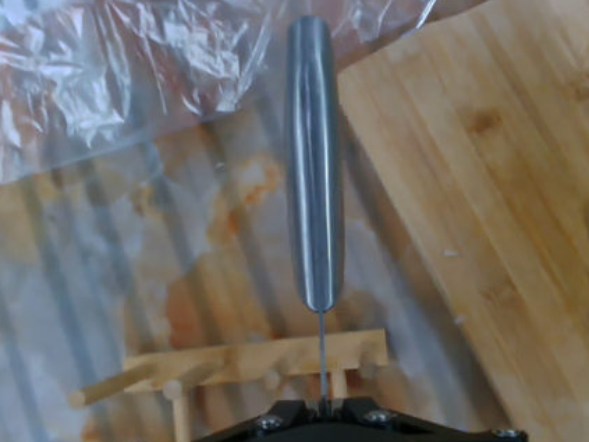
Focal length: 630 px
camera to the point at (124, 257) distance pls
Use cm. Leave out the unit.
40.5
What's the camera depth reading for the point at (213, 347)? Use cm. Leave out the unit.
38.0
Tell me how far into the scene the point at (522, 20) sits, measured from the camera. Use cm. Leave out the unit.
38.1
Could you work out the distance between the point at (521, 367) and the point at (513, 46)? Use cm. Leave out the unit.
19.1
Q: distance between the point at (166, 318) and the point at (213, 347)? Use cm. Leave out the unit.
3.9
I need to know: is the point at (20, 204) nearer the camera than the point at (521, 367) is? Answer yes or no.
no
How far is the point at (166, 318) from me, looking through this camera? Use cm. Leave out the unit.
39.7
